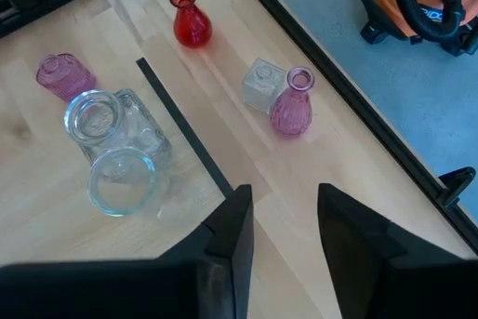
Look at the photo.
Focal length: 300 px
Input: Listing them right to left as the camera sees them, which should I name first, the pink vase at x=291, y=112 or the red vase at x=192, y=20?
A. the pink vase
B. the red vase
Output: A. the pink vase
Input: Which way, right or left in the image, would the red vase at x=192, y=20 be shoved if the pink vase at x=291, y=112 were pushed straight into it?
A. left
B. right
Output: A. left
